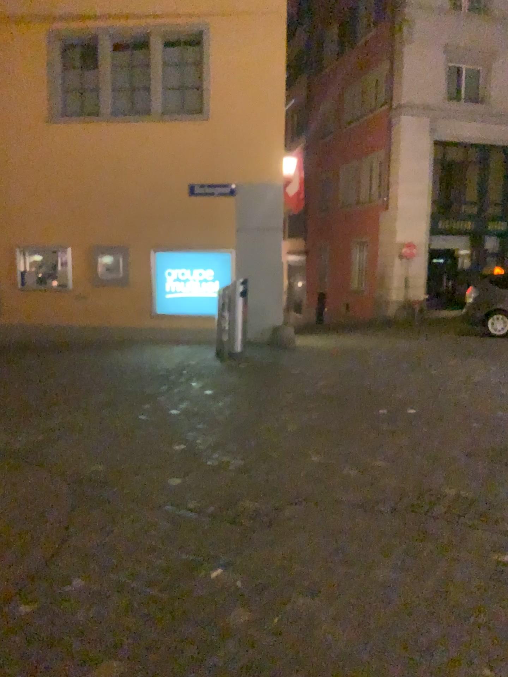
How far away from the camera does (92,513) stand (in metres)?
3.38

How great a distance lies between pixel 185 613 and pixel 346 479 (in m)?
1.77

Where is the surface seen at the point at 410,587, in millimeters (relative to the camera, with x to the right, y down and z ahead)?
(710, 1157, 2570)

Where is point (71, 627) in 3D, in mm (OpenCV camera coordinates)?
(-747, 1217, 2342)

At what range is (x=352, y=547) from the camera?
2.95 m

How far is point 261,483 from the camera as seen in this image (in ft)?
12.5

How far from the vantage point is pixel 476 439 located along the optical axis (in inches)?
183

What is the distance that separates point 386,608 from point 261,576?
0.59m

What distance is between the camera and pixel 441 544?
2949 mm

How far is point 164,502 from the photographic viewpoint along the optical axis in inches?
138

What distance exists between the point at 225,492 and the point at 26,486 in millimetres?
1328

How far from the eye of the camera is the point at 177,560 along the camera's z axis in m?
2.83

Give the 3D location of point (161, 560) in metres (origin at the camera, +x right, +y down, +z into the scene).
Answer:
(-0.46, 1.14, 2.84)

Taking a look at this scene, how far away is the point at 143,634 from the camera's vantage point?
7.46 feet

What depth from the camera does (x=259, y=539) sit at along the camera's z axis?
305 centimetres
